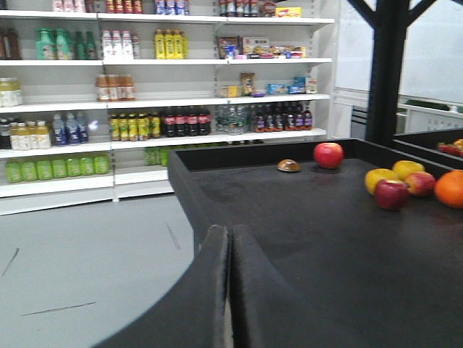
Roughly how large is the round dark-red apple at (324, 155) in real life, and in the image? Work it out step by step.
Actual span ≈ 9.8 cm
Endpoints: (313, 155), (343, 155)
Span in pixels = 343 - 313 = 30 px
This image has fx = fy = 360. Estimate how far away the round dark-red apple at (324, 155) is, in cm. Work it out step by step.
Depth = focal length × actual span / span in pixels = 360 × 9.8 / 30 = 117.6 cm
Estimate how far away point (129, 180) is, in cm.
269.7
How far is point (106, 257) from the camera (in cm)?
195.1
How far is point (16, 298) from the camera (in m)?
1.620
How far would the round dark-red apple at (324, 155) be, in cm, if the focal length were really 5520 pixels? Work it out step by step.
Depth = focal length × actual span / span in pixels = 5520 × 9.8 / 30 = 1803.2 cm
